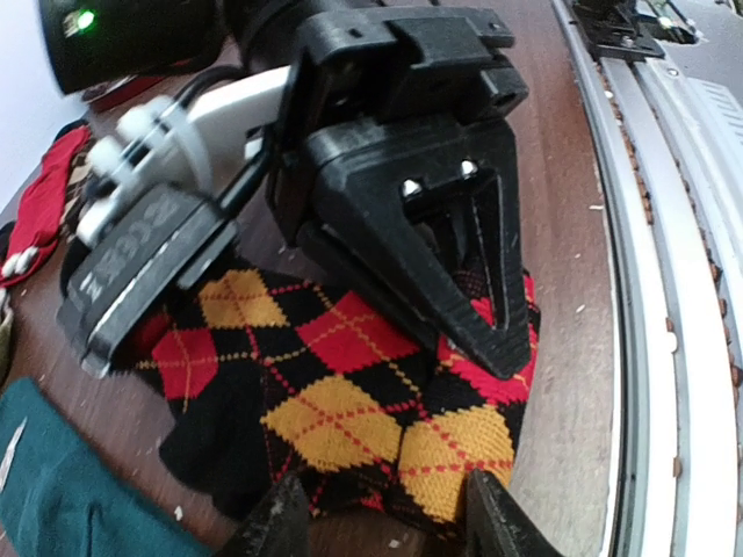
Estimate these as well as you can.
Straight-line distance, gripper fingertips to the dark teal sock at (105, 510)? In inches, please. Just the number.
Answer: 4.9
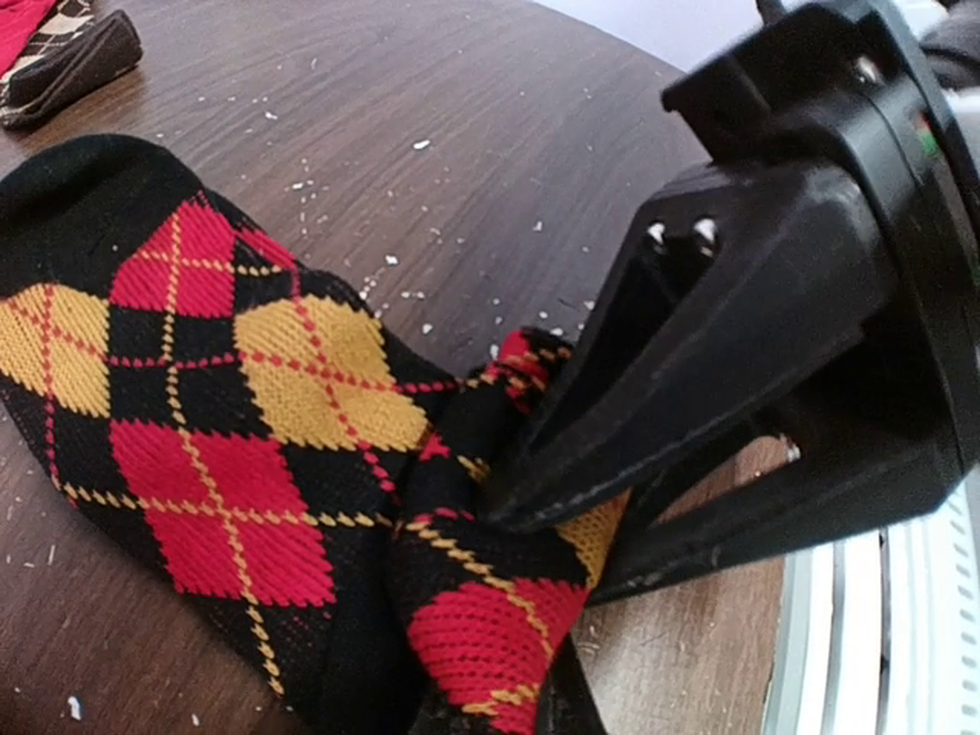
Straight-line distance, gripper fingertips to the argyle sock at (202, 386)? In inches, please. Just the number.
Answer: 3.4
